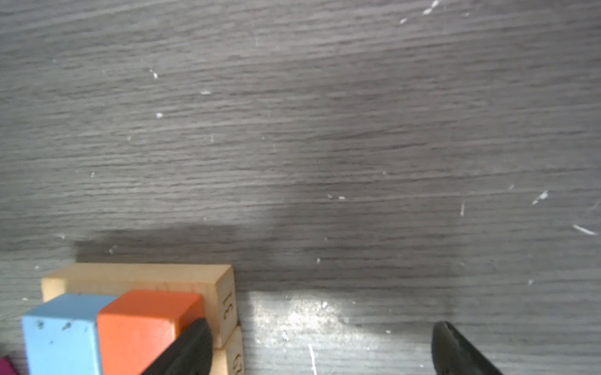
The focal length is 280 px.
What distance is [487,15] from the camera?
8.2cm

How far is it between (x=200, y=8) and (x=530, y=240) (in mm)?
140

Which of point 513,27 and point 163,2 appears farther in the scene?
point 163,2

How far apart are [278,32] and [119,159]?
0.262 feet

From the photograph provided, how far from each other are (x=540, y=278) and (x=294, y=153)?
97 millimetres

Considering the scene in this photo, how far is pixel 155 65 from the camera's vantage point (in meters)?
0.110

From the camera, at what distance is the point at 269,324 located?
0.118 metres

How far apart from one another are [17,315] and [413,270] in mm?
182

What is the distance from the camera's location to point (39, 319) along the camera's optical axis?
0.107 meters

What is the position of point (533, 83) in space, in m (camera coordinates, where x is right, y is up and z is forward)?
(0.076, 0.032, 0.082)

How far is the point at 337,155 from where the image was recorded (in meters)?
0.100

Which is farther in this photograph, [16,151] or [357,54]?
[16,151]

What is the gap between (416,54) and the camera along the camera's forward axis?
0.088 meters

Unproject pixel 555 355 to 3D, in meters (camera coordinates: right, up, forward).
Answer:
(0.092, -0.057, 0.094)

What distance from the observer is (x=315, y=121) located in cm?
10.0

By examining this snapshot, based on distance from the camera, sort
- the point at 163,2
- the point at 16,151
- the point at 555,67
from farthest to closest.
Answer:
the point at 16,151, the point at 163,2, the point at 555,67

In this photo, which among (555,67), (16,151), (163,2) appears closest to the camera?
(555,67)

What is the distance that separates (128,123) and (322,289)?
9.8cm

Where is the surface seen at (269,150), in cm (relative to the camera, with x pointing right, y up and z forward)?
(-1.1, 1.3, 10.5)

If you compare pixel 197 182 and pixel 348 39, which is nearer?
pixel 348 39

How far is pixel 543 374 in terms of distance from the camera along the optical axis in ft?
0.317

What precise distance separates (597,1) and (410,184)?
0.076 metres

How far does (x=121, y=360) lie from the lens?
0.101 m
